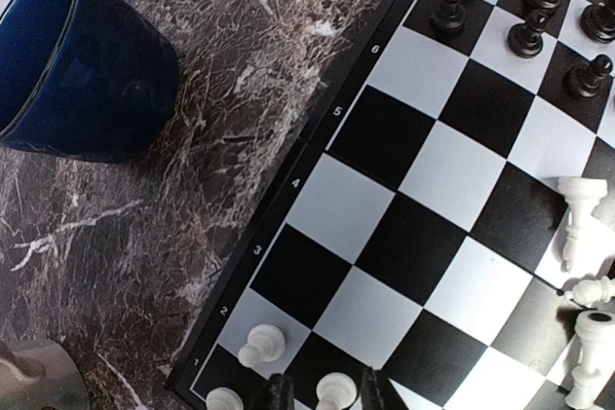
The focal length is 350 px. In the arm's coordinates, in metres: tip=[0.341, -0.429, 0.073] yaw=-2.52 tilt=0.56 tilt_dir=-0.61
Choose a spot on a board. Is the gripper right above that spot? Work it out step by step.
Board: at (400, 247)
Going straight down, the gripper lands at: (348, 347)
Gap right in the picture ≈ 0.021 m
Gap up in the picture ≈ 0.040 m
Picture right, in the arm's axes = (cos(yaw), sin(yaw)) = (cos(-2.52), sin(-2.52)) = (-0.813, -0.582)
Picture up, in the arm's axes = (-sin(yaw), cos(yaw)) = (0.582, -0.813)
Move = gap right × picture right + gap up × picture up = 0.021 × (-0.813, -0.582) + 0.040 × (0.582, -0.813) = (0.006, -0.045) m
Target = tip + move = (0.341, -0.429) + (0.006, -0.045) = (0.347, -0.474) m
Length of the move = √(0.006² + (-0.045)²) = 0.045 m
Lined up (within 0.02 m)? 0.045 ≥ 0.02, so no
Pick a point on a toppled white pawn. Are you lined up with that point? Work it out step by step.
Toppled white pawn: at (336, 388)
Going straight down, the gripper lands at: (348, 347)
Gap right in the picture ≈ -0.004 m
Gap up in the picture ≈ -0.016 m
Picture right, in the arm's axes = (cos(yaw), sin(yaw)) = (cos(-2.52), sin(-2.52)) = (-0.813, -0.582)
Picture up, in the arm's axes = (-sin(yaw), cos(yaw)) = (0.582, -0.813)
Move = gap right × picture right + gap up × picture up = -0.004 × (-0.813, -0.582) + (-0.016) × (0.582, -0.813) = (-0.006, 0.015) m
Target = tip + move = (0.341, -0.429) + (-0.006, 0.015) = (0.335, -0.414) m
Length of the move = √((-0.006)² + 0.015²) = 0.016 m
Lined up (within 0.02 m)? 0.016 < 0.02, so yes
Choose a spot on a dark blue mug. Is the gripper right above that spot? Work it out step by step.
Dark blue mug: at (89, 72)
Going straight down, the gripper lands at: (348, 347)
Gap right in the picture ≈ -0.089 m
Gap up in the picture ≈ 0.107 m
Picture right, in the arm's axes = (cos(yaw), sin(yaw)) = (cos(-2.52), sin(-2.52)) = (-0.813, -0.582)
Picture up, in the arm's axes = (-sin(yaw), cos(yaw)) = (0.582, -0.813)
Move = gap right × picture right + gap up × picture up = -0.089 × (-0.813, -0.582) + 0.107 × (0.582, -0.813) = (0.135, -0.035) m
Target = tip + move = (0.341, -0.429) + (0.135, -0.035) = (0.476, -0.464) m
Length of the move = √(0.135² + (-0.035)²) = 0.139 m
Lined up (within 0.02 m)? 0.139 ≥ 0.02, so no
